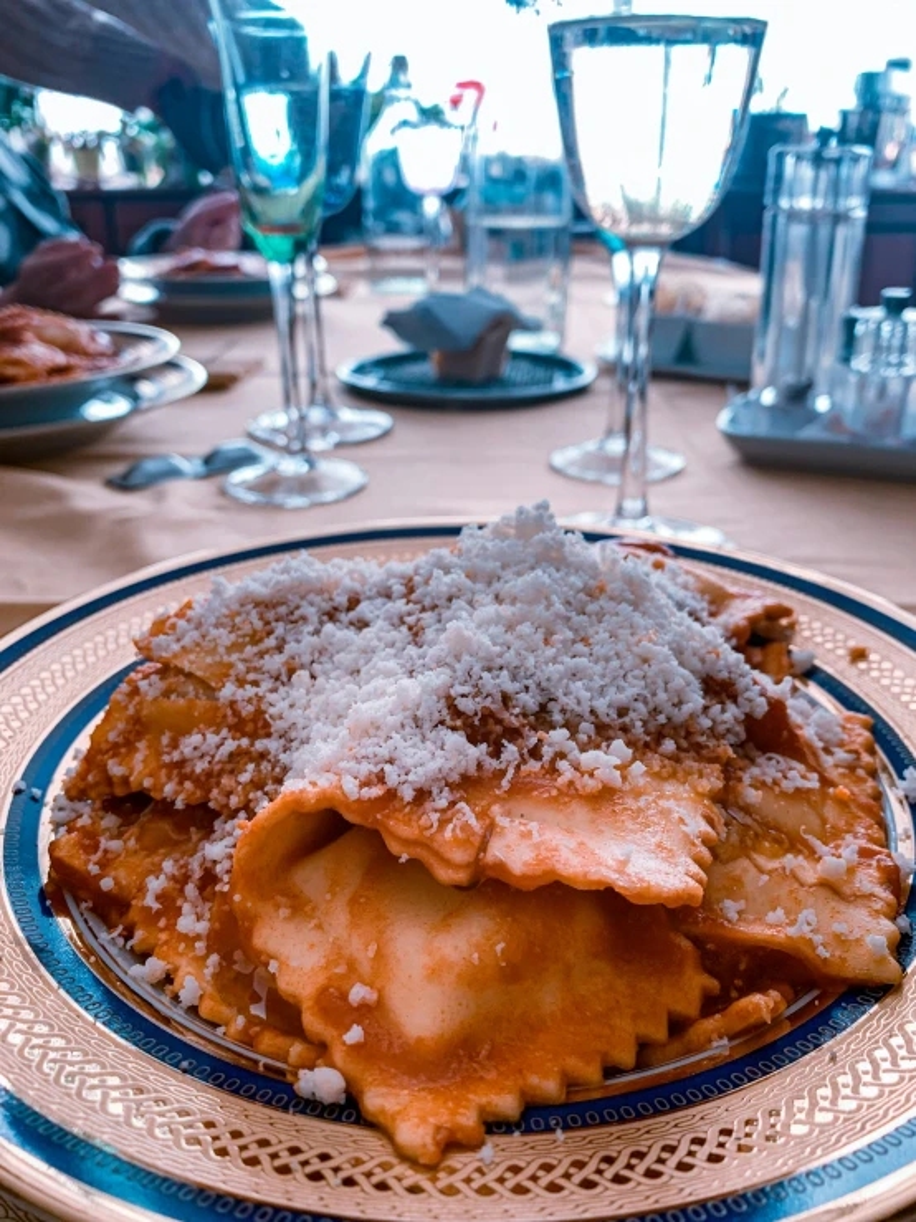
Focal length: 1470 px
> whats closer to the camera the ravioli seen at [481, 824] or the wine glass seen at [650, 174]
The ravioli.
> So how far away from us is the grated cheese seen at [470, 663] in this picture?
39.4 cm.
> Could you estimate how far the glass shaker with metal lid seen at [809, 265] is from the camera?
69.2 cm.
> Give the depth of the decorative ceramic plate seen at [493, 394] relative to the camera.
74.6 cm.
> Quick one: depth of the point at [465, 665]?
39.3 cm.
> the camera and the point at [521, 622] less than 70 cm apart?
Yes.
